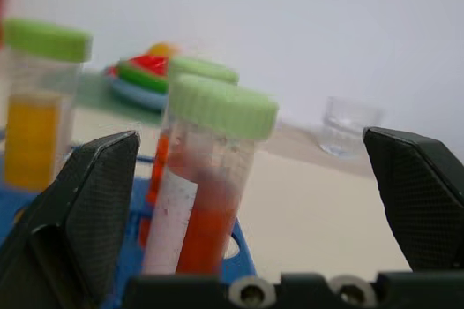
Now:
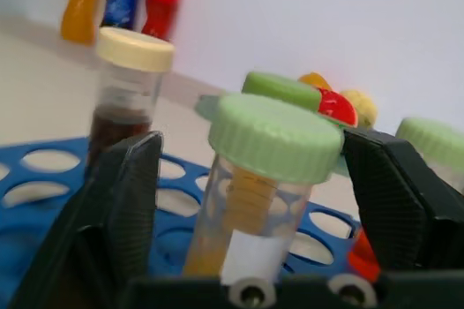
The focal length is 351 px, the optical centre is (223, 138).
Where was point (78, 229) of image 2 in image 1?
on the gripper
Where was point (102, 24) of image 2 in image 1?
out of view
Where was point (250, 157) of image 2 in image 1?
moved
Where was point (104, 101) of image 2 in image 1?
moved
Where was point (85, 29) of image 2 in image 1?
out of view
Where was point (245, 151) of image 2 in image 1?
moved
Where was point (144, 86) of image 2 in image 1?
moved
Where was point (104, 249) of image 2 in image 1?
on the gripper
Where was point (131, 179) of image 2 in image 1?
on the gripper
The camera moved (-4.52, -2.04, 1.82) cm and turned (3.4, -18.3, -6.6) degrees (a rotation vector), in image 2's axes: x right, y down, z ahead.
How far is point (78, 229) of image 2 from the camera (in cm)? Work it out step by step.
Match in image 1: it moves with the camera, so can't triangulate
Depth by eye ≈ 6.1 cm
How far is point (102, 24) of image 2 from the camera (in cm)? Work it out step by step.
Match in image 1: out of view, so can't triangulate
Depth by eye ≈ 69.6 cm
